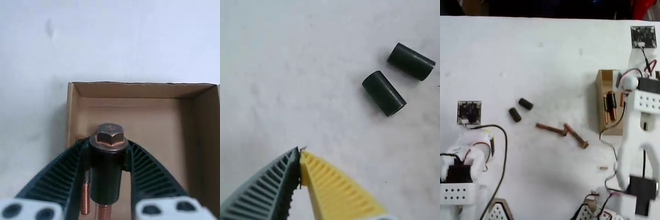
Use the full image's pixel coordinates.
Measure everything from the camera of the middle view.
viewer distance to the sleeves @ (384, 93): 7 inches.
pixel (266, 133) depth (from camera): 7 inches.
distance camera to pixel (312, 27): 8 inches.
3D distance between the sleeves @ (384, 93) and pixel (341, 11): 4 inches.
